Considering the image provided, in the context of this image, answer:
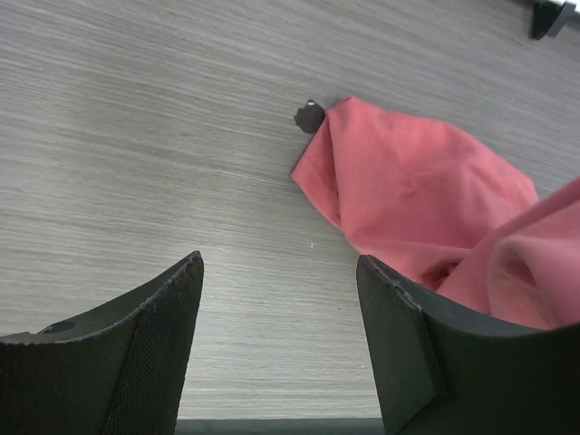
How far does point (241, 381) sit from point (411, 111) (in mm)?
303

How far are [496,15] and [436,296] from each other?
0.390m

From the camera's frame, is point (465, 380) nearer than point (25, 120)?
Yes

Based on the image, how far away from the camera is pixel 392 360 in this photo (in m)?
0.104

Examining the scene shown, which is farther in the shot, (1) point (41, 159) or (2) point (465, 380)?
(1) point (41, 159)

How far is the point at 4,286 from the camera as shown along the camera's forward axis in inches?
10.25

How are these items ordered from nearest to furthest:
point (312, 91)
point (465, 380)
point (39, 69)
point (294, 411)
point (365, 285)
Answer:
point (465, 380), point (365, 285), point (39, 69), point (312, 91), point (294, 411)

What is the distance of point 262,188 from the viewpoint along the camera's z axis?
1.019 feet

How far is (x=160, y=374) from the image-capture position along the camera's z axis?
0.098 m

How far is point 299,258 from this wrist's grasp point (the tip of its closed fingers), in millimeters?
182

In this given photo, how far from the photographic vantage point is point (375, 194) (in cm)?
29.9

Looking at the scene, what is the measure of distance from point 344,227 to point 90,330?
0.256 metres

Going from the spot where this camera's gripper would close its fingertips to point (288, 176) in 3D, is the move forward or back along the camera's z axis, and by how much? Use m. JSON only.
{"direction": "forward", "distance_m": 0.167}

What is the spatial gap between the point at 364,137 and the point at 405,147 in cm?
3.8

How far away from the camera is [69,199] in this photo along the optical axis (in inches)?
10.48

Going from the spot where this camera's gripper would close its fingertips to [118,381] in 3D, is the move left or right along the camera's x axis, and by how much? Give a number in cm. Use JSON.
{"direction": "left", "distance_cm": 3.2}

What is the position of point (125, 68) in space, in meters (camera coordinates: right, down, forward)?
(-0.125, -0.114, 0.267)

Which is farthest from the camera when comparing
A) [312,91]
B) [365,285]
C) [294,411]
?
[294,411]

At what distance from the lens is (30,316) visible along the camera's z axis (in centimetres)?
26.8

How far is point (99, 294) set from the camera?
0.921ft

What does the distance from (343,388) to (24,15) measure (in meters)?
0.412

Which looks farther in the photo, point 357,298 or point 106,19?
point 357,298

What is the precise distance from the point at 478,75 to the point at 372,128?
14.8 centimetres

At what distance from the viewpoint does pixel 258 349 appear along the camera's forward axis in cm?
32.8

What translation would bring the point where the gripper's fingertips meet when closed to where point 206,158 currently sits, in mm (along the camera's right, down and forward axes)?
(-66, -69, 144)

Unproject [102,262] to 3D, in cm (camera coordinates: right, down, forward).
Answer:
(-14.8, 3.4, 27.9)

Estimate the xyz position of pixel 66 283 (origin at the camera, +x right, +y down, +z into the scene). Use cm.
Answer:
(-17.4, 4.9, 27.3)
